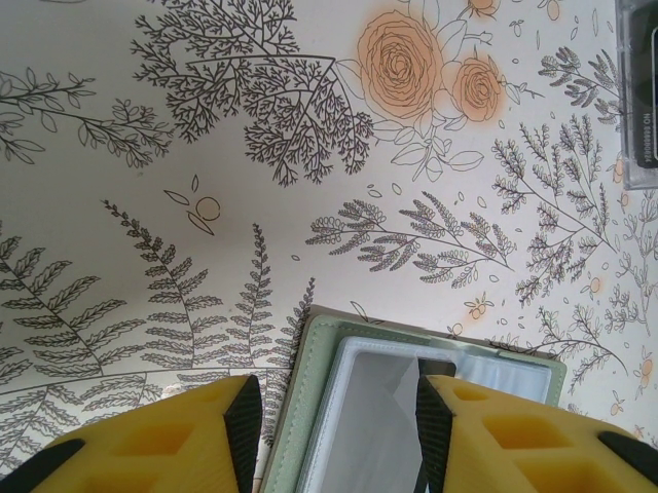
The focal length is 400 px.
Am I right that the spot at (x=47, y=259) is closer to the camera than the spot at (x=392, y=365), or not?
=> Yes
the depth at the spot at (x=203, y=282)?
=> 12.5 cm
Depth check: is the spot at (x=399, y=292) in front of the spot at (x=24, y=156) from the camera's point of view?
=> No
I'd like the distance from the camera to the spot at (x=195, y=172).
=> 12.1 cm
